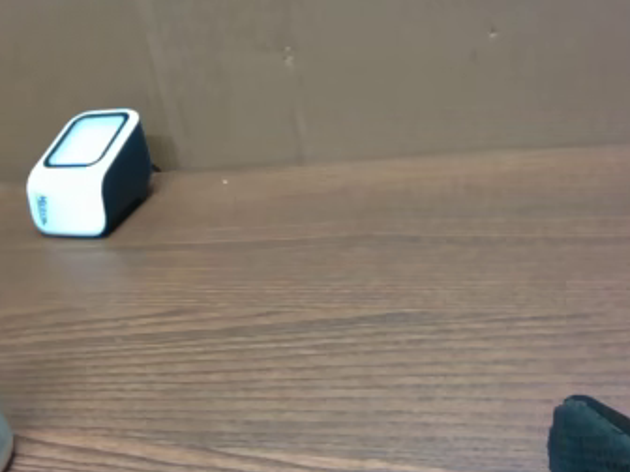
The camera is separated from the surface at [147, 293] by 474 millimeters.
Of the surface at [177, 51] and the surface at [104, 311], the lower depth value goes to the surface at [104, 311].
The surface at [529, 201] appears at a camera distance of 515 millimeters.
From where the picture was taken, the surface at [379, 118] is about 609 millimeters away.
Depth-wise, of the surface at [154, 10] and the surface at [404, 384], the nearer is the surface at [404, 384].
